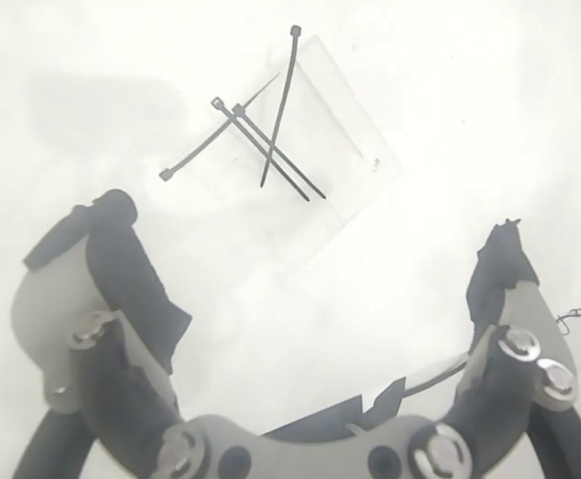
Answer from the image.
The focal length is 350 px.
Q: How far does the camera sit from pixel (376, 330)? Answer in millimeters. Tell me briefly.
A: Pixel (376, 330) has a depth from the camera of 303 millimeters.
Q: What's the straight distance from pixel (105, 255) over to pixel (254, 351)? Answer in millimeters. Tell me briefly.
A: The distance from pixel (105, 255) to pixel (254, 351) is 194 millimeters.
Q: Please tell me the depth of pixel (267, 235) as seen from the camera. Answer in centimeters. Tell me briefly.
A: The camera is separated from pixel (267, 235) by 24.3 centimeters.
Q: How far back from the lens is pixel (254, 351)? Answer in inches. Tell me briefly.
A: The camera is separated from pixel (254, 351) by 10.8 inches.
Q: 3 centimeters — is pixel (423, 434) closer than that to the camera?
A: no
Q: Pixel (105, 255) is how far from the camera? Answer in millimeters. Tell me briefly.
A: From the lens, pixel (105, 255) is about 99 millimeters away.
